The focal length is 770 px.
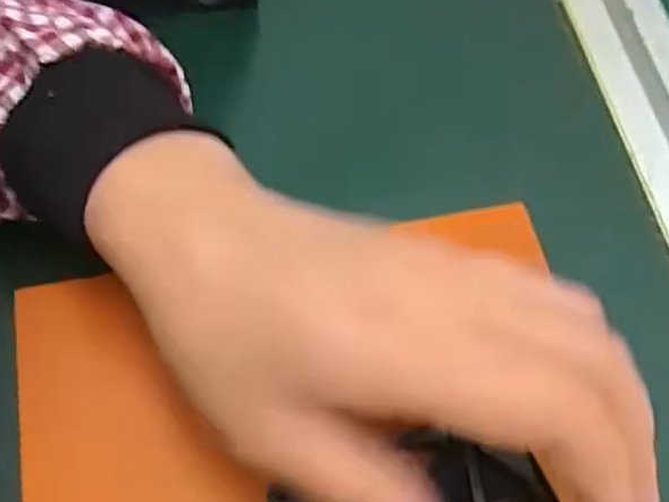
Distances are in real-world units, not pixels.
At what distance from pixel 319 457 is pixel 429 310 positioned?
48 mm

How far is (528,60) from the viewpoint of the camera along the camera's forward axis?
2.199 feet

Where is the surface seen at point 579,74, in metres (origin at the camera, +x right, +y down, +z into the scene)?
(0.195, -0.142, 0.681)

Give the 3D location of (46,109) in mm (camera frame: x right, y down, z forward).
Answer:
(-94, -46, 242)

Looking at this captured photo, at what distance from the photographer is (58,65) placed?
0.795ft

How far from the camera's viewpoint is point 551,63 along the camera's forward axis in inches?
26.50

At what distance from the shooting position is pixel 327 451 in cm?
19.8

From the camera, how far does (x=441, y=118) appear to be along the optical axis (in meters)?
0.730

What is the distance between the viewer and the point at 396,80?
2.304ft

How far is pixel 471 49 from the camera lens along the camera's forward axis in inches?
25.94

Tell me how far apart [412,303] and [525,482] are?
0.085m

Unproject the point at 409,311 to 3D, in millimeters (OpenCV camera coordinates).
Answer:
(17, 15, 189)

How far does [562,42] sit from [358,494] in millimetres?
529

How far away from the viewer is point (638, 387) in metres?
0.206

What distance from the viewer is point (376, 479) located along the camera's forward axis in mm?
202
